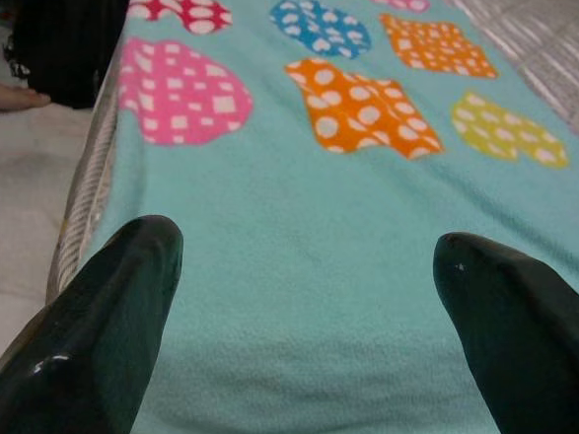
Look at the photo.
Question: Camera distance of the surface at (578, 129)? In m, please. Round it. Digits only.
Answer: 0.47

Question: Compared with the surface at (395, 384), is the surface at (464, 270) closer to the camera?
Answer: Yep.

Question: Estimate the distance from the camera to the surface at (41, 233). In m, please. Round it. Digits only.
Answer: 0.71

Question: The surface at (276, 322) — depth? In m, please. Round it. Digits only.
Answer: 0.21

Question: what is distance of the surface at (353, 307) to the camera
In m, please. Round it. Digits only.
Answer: 0.23

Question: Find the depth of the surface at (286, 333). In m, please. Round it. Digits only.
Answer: 0.21

